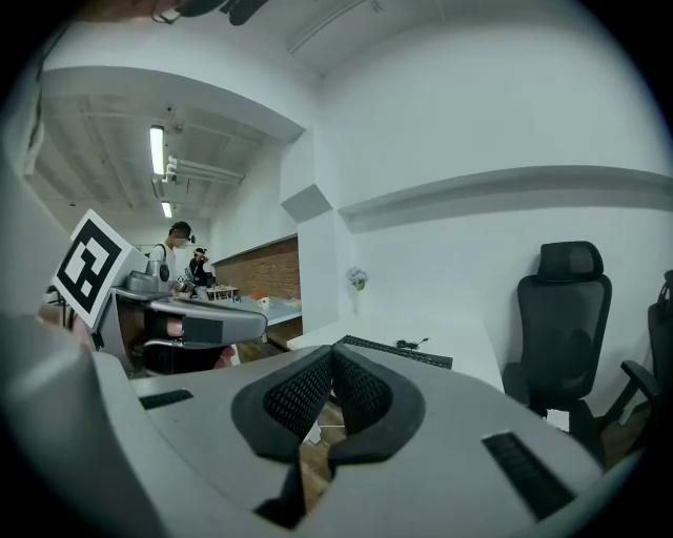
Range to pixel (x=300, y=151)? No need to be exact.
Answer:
Pixel (x=300, y=151) sits about 102 cm away.
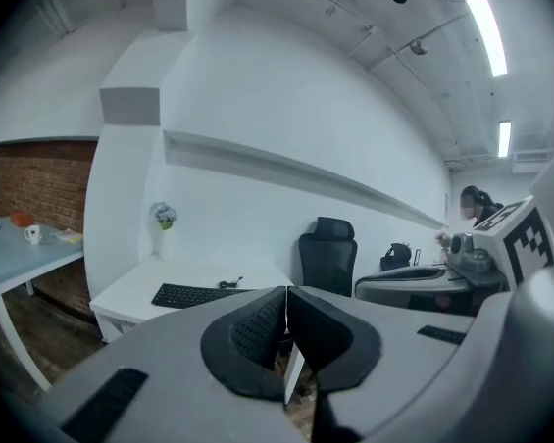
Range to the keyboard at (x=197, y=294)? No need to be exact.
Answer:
The keyboard at (x=197, y=294) sits about 50 cm away.
